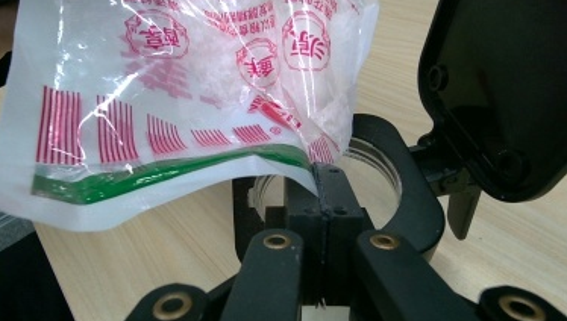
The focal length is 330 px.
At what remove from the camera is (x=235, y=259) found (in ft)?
0.67

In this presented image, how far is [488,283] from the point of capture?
0.17m

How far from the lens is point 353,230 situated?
8.1 centimetres

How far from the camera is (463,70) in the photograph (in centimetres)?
11.9

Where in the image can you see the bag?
(182,77)

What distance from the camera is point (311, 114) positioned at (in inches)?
4.51

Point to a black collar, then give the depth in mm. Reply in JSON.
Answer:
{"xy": [410, 191], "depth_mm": 122}

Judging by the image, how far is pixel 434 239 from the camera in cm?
10.8

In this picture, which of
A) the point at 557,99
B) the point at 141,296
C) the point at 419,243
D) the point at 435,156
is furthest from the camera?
the point at 141,296

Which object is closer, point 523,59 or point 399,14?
point 523,59

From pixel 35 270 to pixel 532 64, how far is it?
0.36m

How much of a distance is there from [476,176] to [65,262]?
248mm

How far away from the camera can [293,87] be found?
4.46 inches

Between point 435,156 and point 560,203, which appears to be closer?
point 435,156

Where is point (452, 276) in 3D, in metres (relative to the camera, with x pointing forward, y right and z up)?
(0.179, 0.093, -0.064)

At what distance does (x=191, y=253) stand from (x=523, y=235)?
201 millimetres

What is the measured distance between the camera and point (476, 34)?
0.361ft

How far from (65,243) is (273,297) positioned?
0.24 meters

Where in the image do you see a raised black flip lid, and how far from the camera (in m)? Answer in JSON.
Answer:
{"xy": [516, 84], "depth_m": 0.095}

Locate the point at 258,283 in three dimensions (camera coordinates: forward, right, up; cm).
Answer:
(6.0, -0.5, -2.3)
